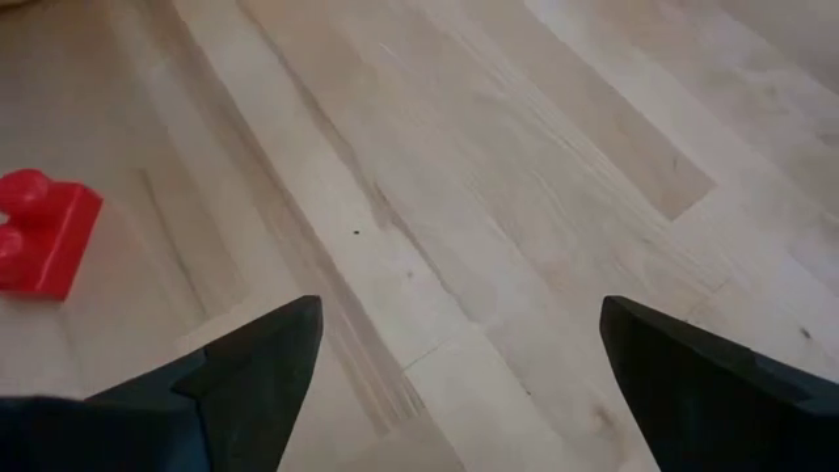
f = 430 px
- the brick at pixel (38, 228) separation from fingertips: 23.7 centimeters.
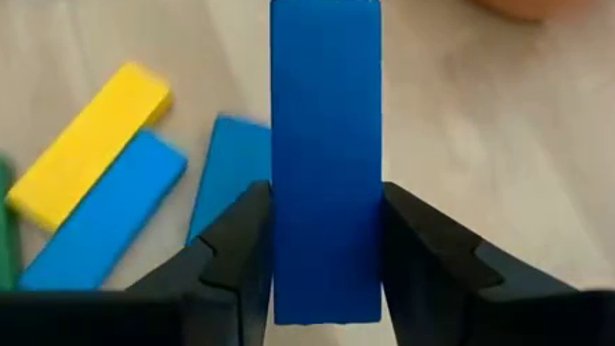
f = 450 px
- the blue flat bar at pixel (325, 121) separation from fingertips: 2.2 centimeters.
